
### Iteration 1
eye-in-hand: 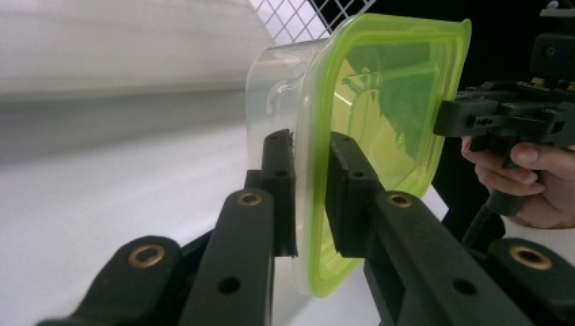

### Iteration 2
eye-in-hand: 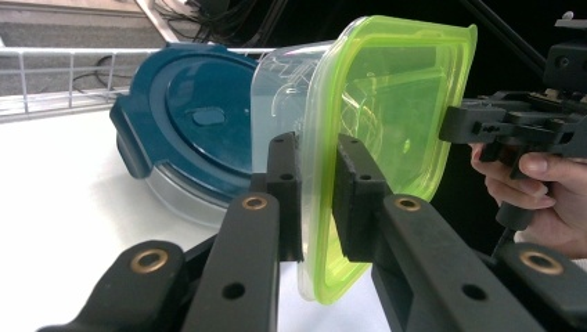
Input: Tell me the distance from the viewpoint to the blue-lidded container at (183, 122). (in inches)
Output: 7.2
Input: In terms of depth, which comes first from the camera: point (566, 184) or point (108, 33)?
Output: point (566, 184)
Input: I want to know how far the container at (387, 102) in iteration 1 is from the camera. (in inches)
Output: 7.1
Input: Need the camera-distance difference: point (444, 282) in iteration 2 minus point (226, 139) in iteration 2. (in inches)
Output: -5.5
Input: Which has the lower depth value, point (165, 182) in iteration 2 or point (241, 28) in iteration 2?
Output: point (165, 182) in iteration 2
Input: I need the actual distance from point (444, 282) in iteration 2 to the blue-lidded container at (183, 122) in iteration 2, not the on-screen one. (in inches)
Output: 6.6
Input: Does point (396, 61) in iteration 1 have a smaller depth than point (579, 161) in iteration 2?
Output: yes
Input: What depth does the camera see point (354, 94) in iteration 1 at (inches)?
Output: 6.5
